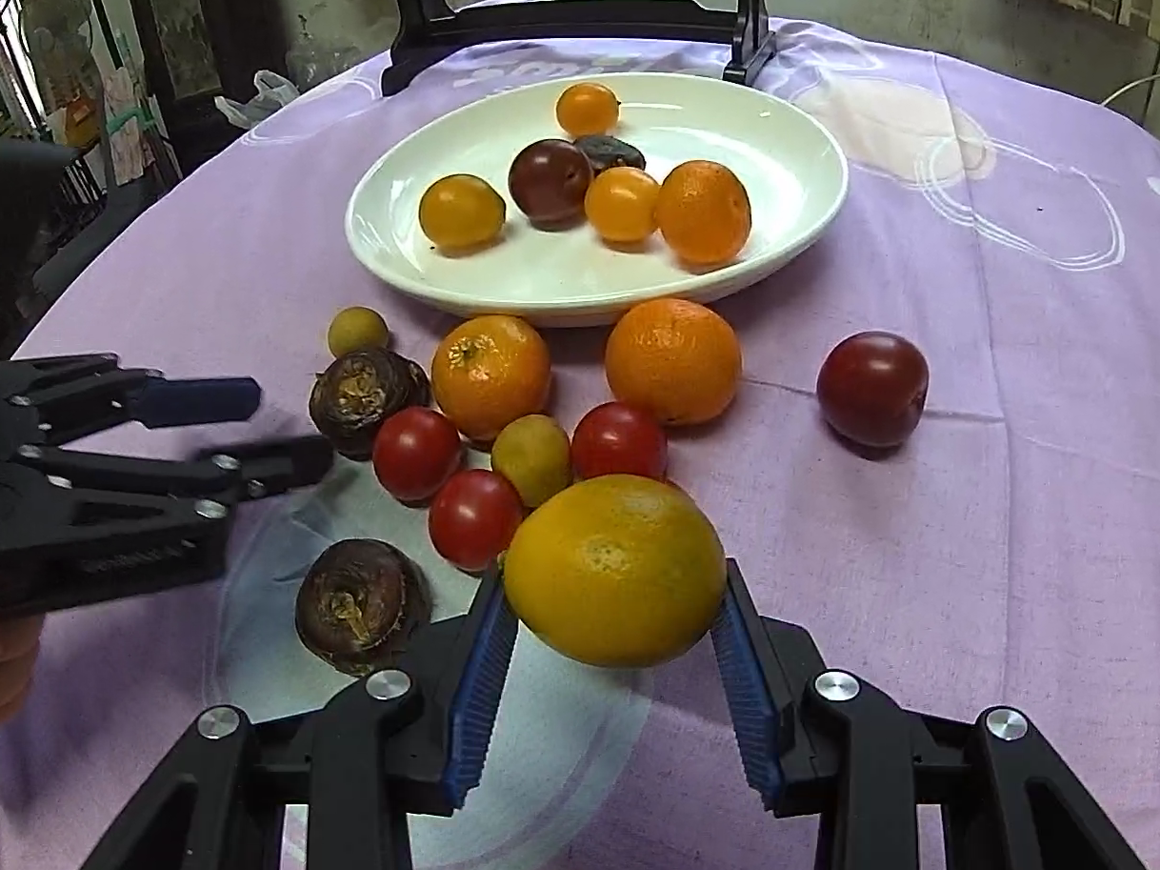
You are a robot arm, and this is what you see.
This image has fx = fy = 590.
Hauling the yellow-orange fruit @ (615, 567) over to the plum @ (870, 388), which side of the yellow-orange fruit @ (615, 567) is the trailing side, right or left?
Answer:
Left
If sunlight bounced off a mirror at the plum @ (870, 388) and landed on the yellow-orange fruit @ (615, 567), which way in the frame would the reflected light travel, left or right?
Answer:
Left
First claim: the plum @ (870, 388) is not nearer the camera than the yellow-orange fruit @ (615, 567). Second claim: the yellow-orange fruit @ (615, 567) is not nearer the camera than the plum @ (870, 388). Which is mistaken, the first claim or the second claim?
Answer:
The second claim
